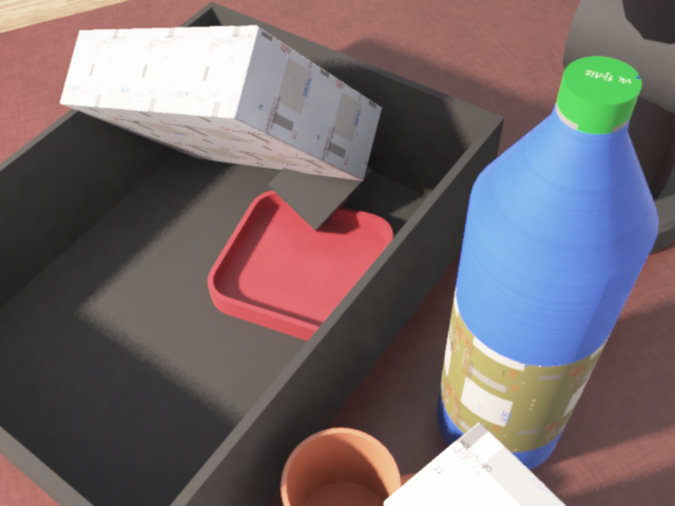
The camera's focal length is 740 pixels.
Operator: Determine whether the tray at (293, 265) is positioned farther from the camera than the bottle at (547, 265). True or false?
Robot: True.
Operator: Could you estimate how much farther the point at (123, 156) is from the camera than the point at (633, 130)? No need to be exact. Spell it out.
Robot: Eleven centimetres.
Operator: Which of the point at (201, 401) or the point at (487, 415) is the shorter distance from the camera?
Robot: The point at (487, 415).
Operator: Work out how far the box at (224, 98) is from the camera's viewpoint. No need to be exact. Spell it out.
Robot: Forty-seven centimetres.
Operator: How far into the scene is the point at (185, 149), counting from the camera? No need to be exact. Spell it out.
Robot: Sixty-seven centimetres.
